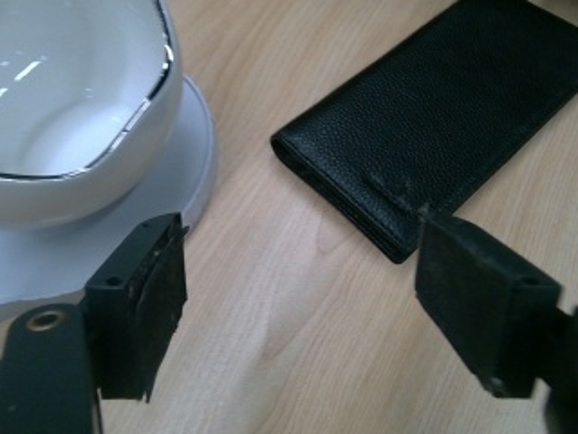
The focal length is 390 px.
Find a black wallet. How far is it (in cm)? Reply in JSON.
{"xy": [400, 143], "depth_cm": 20.6}
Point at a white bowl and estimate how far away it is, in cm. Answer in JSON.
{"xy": [29, 87], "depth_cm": 21.2}
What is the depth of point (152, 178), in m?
0.207
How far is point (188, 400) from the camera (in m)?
0.167
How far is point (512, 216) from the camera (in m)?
0.197
